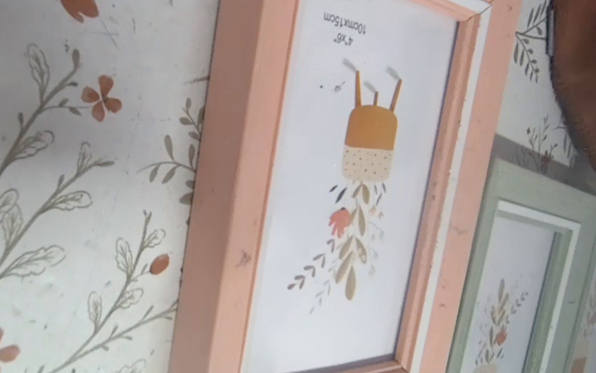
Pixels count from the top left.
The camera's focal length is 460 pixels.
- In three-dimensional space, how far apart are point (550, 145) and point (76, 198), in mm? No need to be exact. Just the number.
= 295
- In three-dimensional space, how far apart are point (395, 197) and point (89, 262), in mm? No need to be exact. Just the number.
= 132
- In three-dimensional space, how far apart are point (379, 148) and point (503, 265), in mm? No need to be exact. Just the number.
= 133
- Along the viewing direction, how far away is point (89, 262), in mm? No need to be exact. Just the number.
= 128
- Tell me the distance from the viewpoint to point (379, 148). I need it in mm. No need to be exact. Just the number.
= 202
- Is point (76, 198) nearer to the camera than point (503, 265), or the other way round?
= point (76, 198)
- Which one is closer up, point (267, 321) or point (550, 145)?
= point (267, 321)
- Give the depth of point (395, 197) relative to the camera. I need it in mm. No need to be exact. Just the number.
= 215
